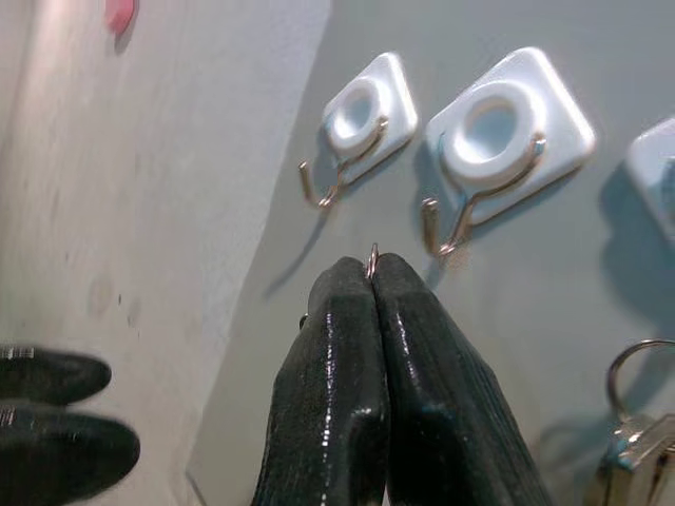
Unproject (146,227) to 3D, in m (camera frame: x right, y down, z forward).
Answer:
(-0.162, -0.016, 0.357)

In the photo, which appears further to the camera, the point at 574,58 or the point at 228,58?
the point at 228,58

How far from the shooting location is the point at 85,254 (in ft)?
1.626

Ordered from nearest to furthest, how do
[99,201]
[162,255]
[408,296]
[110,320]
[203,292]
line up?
[408,296] < [203,292] < [162,255] < [110,320] < [99,201]

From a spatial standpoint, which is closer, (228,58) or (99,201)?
(228,58)

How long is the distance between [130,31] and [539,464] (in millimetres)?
590

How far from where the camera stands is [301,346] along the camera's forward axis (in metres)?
0.069

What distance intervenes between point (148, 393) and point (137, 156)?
22.5cm

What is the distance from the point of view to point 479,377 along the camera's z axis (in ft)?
0.204

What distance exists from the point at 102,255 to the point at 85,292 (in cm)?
6.0

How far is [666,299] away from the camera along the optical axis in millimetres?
94

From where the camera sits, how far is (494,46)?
13.1 cm

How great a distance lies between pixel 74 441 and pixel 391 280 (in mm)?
100

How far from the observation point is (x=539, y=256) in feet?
0.367

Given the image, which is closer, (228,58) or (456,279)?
(456,279)

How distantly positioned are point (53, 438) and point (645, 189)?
0.530ft

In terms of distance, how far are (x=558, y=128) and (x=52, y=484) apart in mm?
170

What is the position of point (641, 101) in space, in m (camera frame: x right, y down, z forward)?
(0.073, -0.035, 0.102)

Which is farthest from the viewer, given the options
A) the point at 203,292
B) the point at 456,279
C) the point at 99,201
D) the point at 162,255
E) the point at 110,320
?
the point at 99,201

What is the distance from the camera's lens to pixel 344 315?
69 millimetres

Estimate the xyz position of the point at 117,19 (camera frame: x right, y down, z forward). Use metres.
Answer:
(-0.280, -0.288, 0.534)

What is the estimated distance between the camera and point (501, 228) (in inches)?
4.73

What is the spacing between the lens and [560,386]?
0.336 ft
